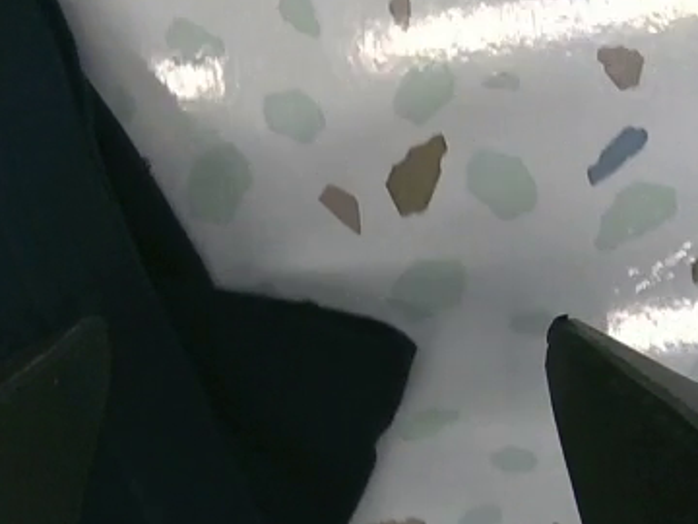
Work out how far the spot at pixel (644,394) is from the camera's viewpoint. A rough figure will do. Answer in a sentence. The spot at pixel (644,394) appears at a camera distance of 10 centimetres.
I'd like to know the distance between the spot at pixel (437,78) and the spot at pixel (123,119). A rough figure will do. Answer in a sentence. Measured in 3D, the distance from the spot at pixel (437,78) to the spot at pixel (123,119) is 8 centimetres.
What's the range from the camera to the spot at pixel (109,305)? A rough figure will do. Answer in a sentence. The distance between the lens and the spot at pixel (109,305) is 19 centimetres.
